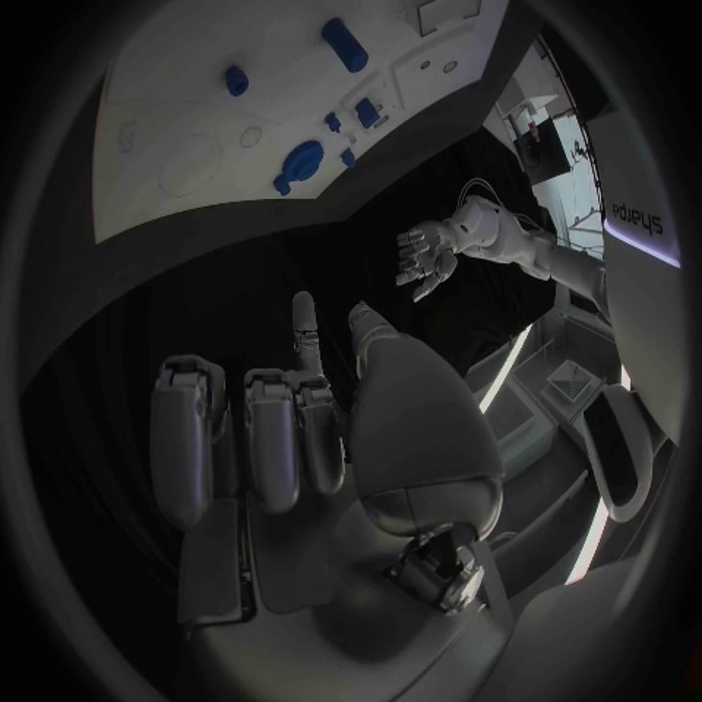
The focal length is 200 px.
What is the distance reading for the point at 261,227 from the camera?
0.335 meters

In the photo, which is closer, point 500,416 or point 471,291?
point 471,291

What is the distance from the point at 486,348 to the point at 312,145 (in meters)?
1.430

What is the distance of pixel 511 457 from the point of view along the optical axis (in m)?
1.559

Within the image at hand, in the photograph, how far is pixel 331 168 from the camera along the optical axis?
0.294 metres

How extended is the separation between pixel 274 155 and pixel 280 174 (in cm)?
4.3

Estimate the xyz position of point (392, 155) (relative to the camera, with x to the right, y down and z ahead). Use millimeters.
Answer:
(112, -377, 380)

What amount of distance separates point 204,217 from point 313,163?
15.4cm

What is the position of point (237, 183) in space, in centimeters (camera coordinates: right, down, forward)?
(-12.7, -15.6, 17.8)

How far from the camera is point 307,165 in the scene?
8.47 inches

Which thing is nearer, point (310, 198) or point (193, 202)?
point (193, 202)

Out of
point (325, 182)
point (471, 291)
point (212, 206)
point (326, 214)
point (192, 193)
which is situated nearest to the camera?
point (192, 193)

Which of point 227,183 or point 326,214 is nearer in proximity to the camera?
point 227,183

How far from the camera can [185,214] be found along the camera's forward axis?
156 mm

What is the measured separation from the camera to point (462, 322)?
1.047 metres

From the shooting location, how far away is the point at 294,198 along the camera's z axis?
316mm

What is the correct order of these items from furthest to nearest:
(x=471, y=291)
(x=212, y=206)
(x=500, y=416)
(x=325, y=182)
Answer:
(x=500, y=416) → (x=471, y=291) → (x=325, y=182) → (x=212, y=206)

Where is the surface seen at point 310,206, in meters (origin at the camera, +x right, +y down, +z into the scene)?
(-0.083, -0.269, 0.411)

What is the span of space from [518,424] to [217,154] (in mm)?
2643

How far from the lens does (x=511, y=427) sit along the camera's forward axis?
162.7 centimetres

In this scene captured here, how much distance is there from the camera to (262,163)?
0.582ft

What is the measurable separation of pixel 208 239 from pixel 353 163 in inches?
9.80

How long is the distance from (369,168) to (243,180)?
330 mm
